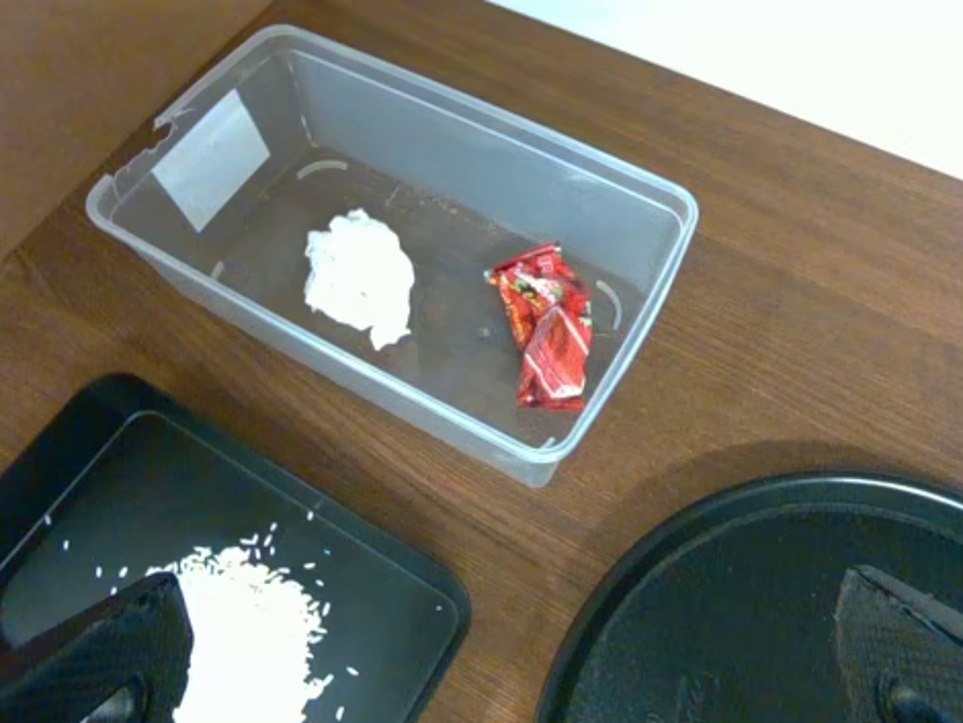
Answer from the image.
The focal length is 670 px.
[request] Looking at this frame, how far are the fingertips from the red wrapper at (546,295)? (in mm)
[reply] 341 millimetres
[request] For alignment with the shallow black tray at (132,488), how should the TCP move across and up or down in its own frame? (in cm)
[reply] left: 23.4 centimetres, down: 16.8 centimetres
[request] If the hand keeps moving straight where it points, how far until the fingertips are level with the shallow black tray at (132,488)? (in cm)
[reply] 25.6 centimetres
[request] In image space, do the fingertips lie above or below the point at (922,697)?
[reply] above
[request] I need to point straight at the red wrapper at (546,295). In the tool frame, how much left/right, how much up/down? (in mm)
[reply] right: 17 millimetres, down: 73 millimetres
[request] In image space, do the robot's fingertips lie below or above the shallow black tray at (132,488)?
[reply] below
